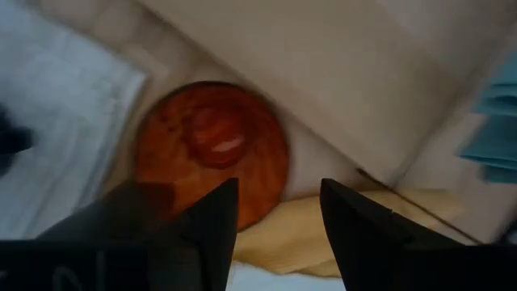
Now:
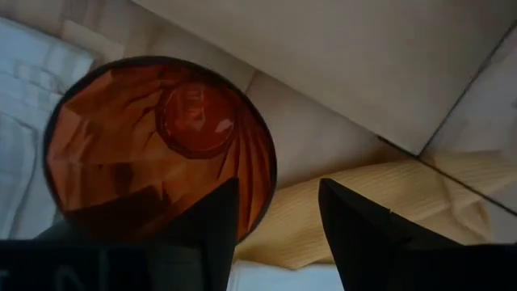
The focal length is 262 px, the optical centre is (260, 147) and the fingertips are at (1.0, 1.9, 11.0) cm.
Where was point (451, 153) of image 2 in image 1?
[415, 189]
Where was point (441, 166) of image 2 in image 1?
[408, 196]
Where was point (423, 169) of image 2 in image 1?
[394, 197]
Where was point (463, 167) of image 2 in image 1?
[423, 198]
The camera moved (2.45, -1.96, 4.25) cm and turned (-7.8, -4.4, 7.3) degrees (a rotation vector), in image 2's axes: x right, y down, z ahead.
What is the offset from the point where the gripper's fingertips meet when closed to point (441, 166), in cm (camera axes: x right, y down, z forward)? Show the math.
In image 1: (408, 196)
Lens distortion: small
Without the rotation = (408, 196) rotated by (7.8, 4.4, -7.3) degrees = (437, 140)
Disparity in y = 140 - 166 = -26 px
Pixels from centre = 140 - 147 = -7 px
Depth = (focal length × move down - pixels from centre × move ahead) / disparity = (262 × (-1.96) - (-7) × 4.25) / (-26) = (-513.52 - (-29.75)) / (-26) = -483.77 / (-26) = 18.6 cm
Right of the camera ≈ 13.0 cm
Down from the camera ≈ 1.4 cm
Offset = (right, down, depth) - fingertips = (13.0, 1.4, 18.6) - (1.0, 1.9, 11.0) = (12.0, -0.5, 7.6) cm
Between the fingers? no
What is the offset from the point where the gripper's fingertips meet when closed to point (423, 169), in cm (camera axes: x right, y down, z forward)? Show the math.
In image 1: (394, 197)
Lens distortion: small
Without the rotation = (394, 197) rotated by (7.8, 4.4, -7.3) degrees = (422, 143)
Disparity in y = 143 - 169 = -26 px
Pixels from centre = 143 - 147 = -4 px
Depth = (focal length × move down - pixels from centre × move ahead) / disparity = (262 × (-1.96) - (-4) × 4.25) / (-26) = (-513.52 - (-17)) / (-26) = -496.52 / (-26) = 19.1 cm
Right of the camera = (x - centre x) × depth / focal length = (423 - 260) × 19.1 / 262 = 11.9 cm
Down from the camera = (y - centre y) × depth / focal length = (169 - 147) × 19.1 / 262 = 1.6 cm
Offset = (right, down, depth) - fingertips = (11.9, 1.6, 19.1) - (1.0, 1.9, 11.0) = (10.9, -0.3, 8.1) cm
Between the fingers? no
